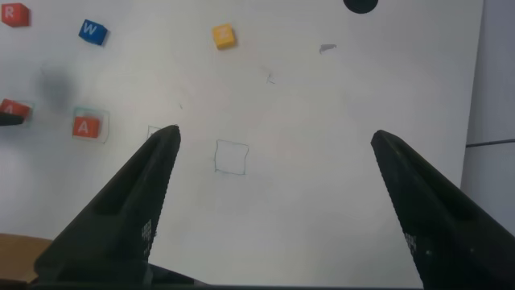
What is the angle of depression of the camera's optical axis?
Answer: Approx. 86 degrees.
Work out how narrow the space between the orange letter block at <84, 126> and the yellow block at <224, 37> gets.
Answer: Approx. 216 millimeters.
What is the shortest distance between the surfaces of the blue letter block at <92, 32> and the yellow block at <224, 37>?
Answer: Approx. 172 millimeters.
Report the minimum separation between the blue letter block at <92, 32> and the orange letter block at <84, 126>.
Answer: Approx. 117 millimeters.
